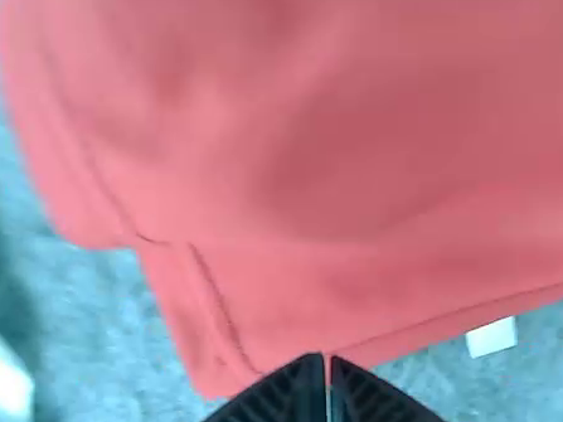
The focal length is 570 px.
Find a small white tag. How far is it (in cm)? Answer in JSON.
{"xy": [491, 338], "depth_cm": 18.4}
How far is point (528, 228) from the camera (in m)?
0.175
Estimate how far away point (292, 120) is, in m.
0.168
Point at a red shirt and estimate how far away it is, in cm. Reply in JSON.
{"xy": [370, 161], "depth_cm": 17.1}
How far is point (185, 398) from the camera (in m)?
0.189
